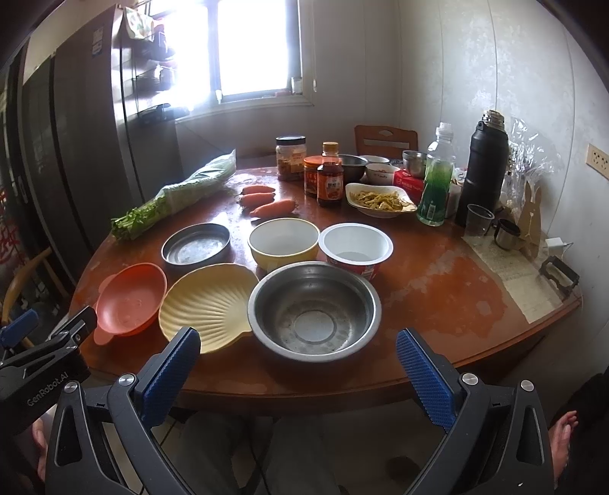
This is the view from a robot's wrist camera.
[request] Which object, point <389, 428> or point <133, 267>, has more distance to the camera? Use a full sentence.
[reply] Between point <389, 428> and point <133, 267>, the one lying at greater depth is point <389, 428>.
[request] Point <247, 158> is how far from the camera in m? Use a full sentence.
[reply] The picture puts point <247, 158> at a depth of 1.391 metres.
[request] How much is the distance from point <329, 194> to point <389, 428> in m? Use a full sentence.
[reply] The straight-line distance between point <329, 194> and point <389, 428> is 0.842 metres.
